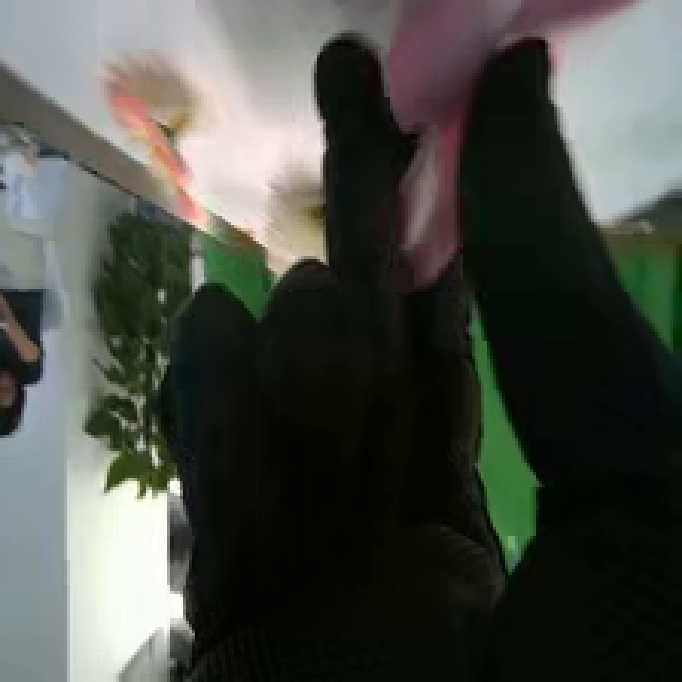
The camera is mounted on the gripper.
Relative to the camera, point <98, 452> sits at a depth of 274.3 centimeters.
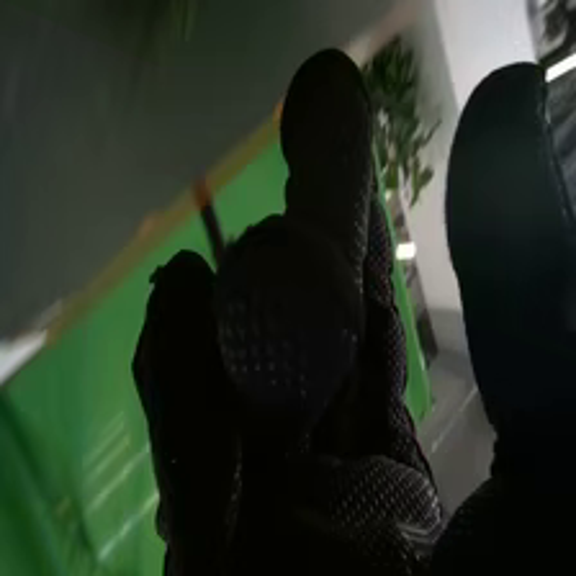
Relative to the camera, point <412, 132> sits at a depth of 272.7 centimeters.
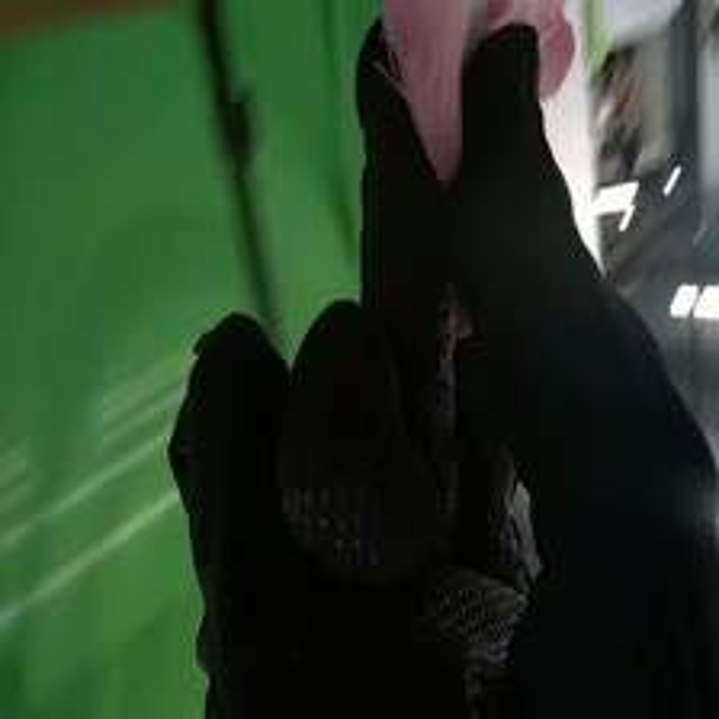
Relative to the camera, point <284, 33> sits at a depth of 116.0 centimeters.
